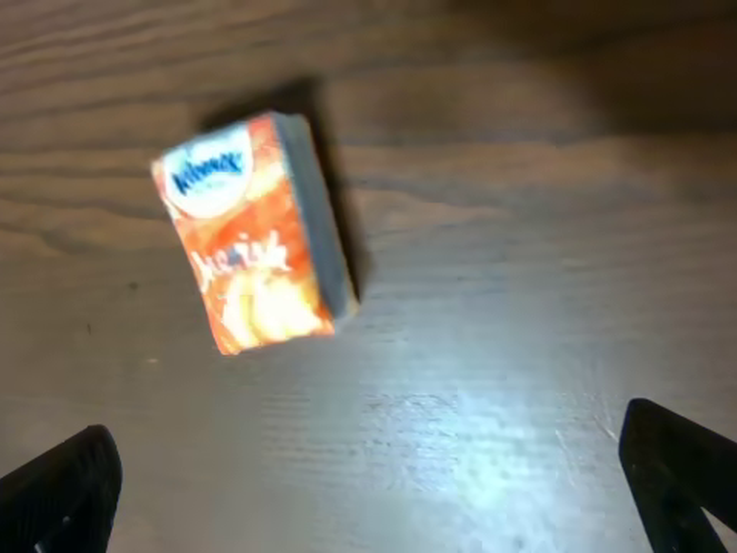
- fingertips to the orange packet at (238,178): 9.8 cm
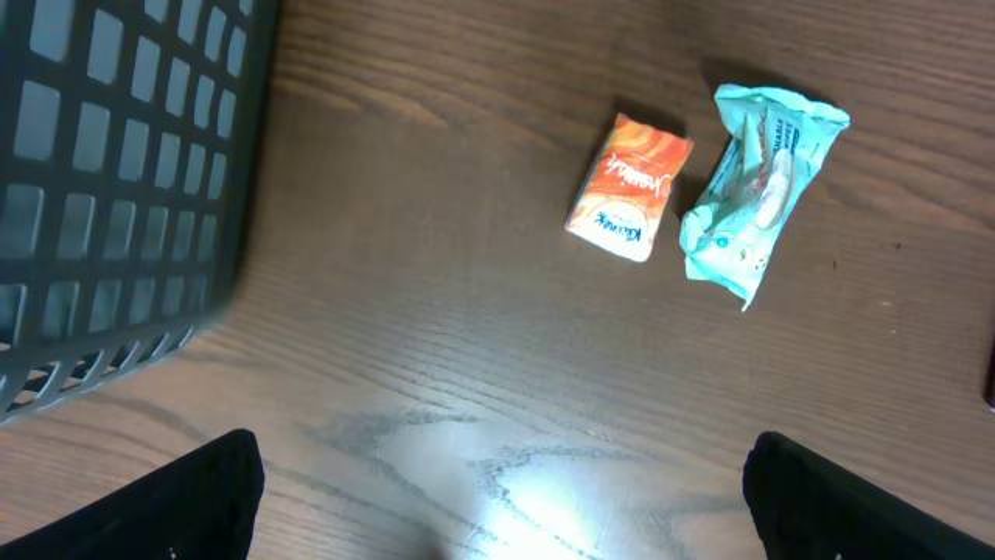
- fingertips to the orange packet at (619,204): 21.7 cm
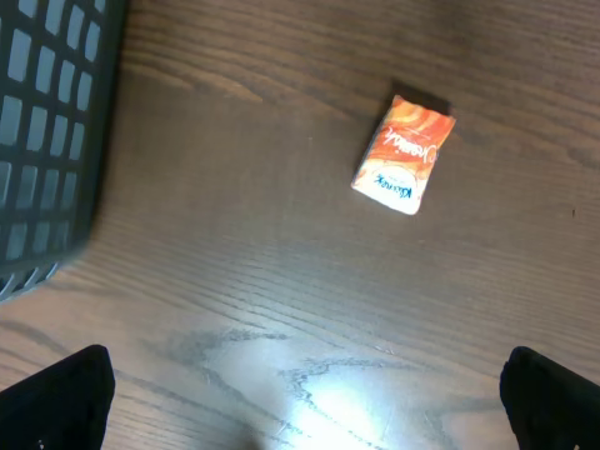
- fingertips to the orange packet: 21.4 cm
